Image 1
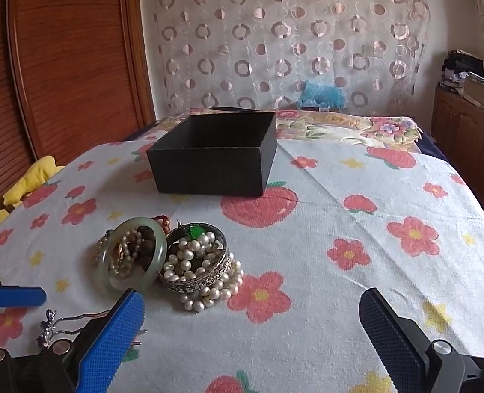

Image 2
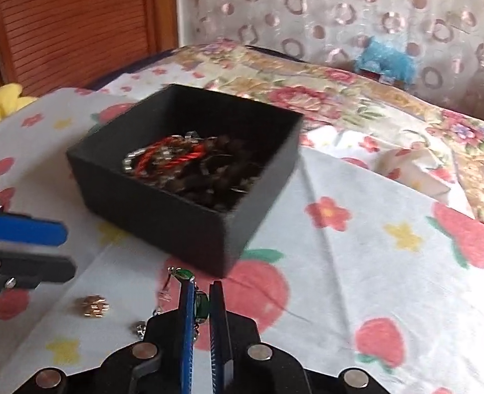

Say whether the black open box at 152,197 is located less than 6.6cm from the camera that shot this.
no
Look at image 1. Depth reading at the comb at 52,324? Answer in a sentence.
Its depth is about 15.5cm.
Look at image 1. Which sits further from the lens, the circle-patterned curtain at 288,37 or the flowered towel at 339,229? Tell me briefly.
The circle-patterned curtain, by depth.
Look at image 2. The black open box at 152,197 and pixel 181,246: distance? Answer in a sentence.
It comes to 3.7cm.
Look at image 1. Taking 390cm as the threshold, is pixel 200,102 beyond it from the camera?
no
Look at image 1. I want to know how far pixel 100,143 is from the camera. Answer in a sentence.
I'd say 111.0cm.
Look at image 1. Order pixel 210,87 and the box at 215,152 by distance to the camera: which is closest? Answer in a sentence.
The nearer one is the box at 215,152.
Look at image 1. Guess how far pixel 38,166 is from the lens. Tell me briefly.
56.7cm, roughly.
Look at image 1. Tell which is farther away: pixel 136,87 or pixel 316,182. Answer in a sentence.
It would be pixel 136,87.
